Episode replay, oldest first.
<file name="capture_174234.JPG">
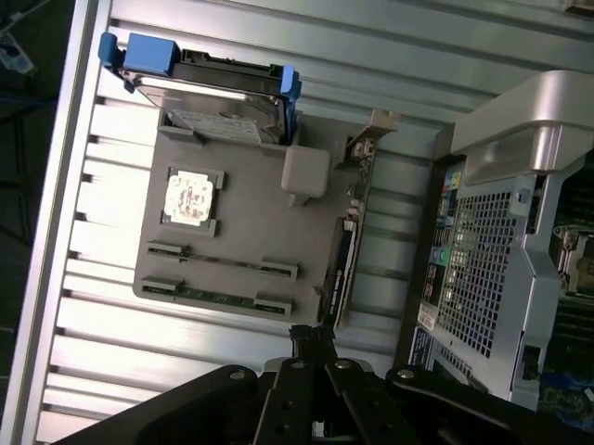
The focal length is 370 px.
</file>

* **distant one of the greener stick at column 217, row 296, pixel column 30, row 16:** pixel column 30, row 16
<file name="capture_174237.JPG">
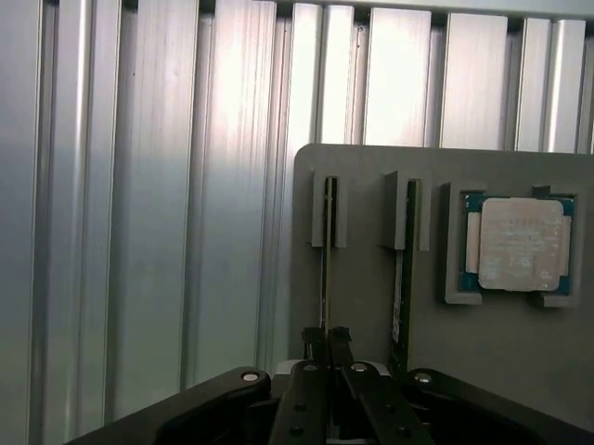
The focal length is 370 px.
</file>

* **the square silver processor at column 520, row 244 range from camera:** 16.8 cm
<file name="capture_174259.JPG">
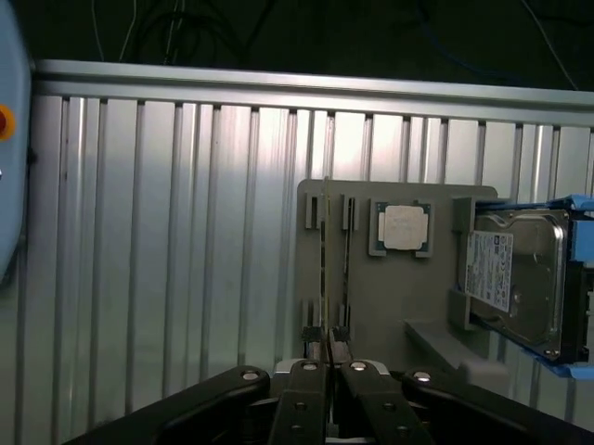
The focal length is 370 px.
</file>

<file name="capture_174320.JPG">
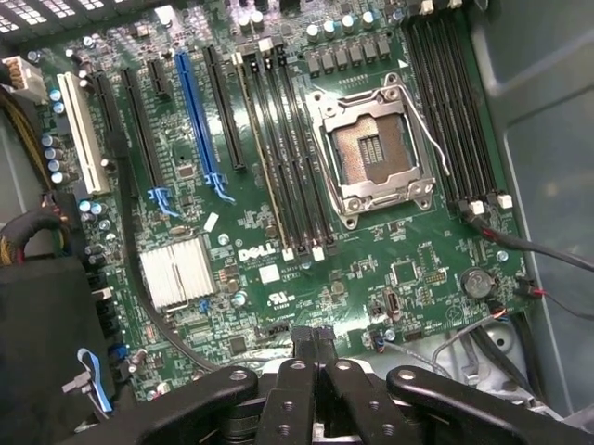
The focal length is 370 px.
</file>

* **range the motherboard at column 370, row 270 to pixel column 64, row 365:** 20.2 cm
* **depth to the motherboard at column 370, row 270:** 27.0 cm
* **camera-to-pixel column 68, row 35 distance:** 26.6 cm
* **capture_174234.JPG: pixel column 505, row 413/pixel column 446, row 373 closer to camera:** pixel column 505, row 413
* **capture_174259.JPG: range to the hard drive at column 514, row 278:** 27.5 cm
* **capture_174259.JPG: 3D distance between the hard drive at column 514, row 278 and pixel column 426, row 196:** 12.7 cm
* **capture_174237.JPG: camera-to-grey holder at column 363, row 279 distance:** 18.1 cm
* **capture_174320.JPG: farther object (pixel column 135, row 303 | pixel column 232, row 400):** pixel column 135, row 303
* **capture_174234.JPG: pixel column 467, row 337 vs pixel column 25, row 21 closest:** pixel column 467, row 337
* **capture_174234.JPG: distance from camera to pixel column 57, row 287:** 36.7 cm
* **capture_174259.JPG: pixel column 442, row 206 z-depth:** 37.5 cm
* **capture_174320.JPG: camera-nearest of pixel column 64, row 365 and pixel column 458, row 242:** pixel column 64, row 365
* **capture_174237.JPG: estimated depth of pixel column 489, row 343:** 18.2 cm
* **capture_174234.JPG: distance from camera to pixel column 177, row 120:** 30.0 cm
